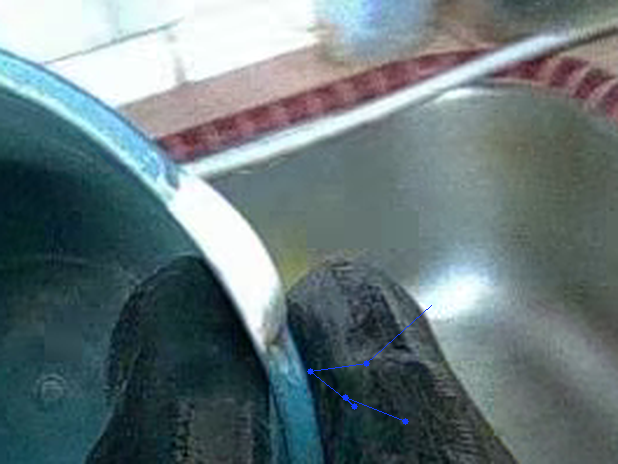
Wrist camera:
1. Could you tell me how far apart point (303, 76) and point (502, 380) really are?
I get 203 millimeters.
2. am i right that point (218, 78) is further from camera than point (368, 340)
Yep.
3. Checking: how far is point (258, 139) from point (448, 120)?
I'd say 101 millimeters.
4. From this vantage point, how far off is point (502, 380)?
It's about 528 millimeters away.
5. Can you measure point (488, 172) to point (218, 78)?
About 167 millimeters.
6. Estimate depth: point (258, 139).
About 502 millimeters.
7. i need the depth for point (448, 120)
Around 513 millimeters.
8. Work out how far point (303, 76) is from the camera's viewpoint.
Maybe 548 millimeters.
